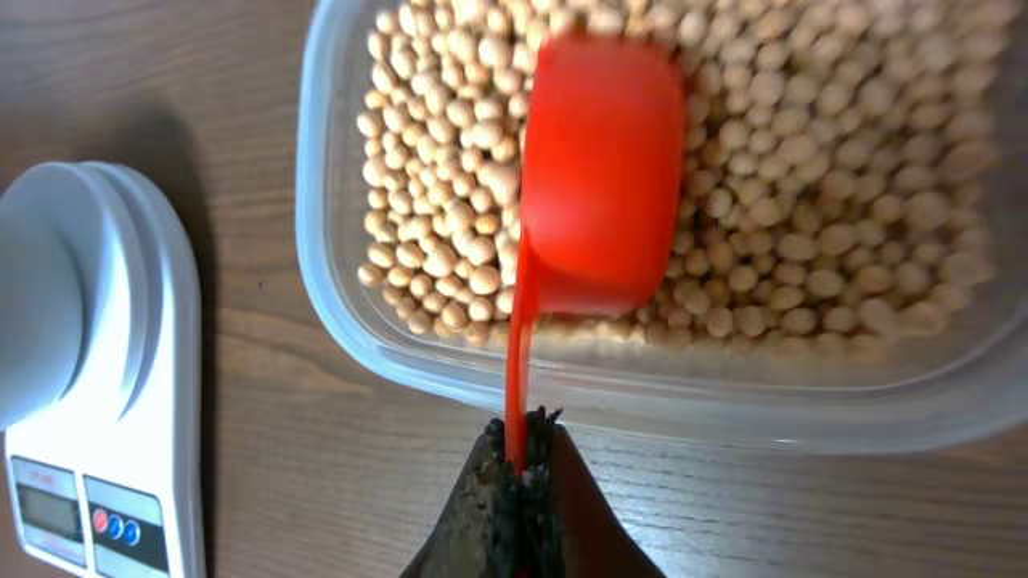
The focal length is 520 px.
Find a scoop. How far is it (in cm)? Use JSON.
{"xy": [604, 138], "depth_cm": 10.4}
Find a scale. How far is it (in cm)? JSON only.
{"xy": [101, 456], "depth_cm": 26.1}
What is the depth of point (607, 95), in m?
0.106
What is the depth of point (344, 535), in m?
0.223
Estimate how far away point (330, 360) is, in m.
0.227
